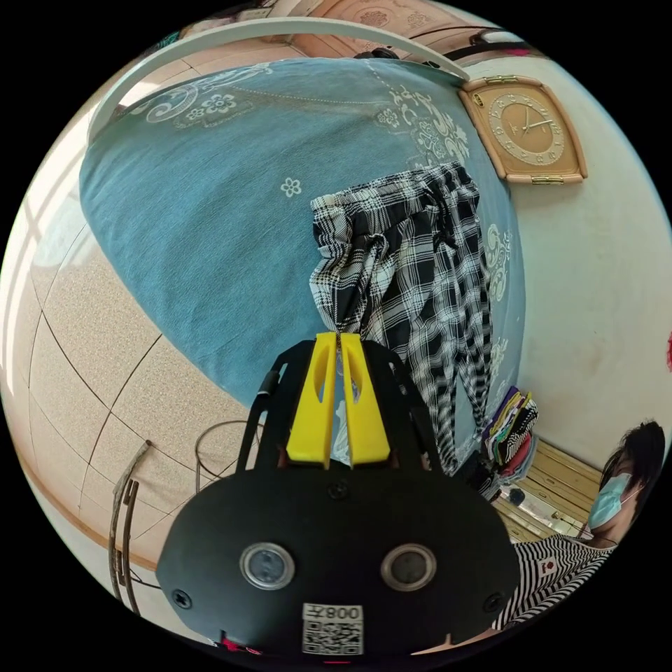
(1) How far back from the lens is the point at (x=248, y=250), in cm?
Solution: 19.9 centimetres
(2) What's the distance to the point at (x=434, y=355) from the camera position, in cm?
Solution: 42.3 centimetres
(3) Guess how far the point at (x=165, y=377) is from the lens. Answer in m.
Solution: 0.678 metres
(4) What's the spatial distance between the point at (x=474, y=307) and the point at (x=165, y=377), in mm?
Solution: 1223 millimetres
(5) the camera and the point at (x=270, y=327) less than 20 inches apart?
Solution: yes
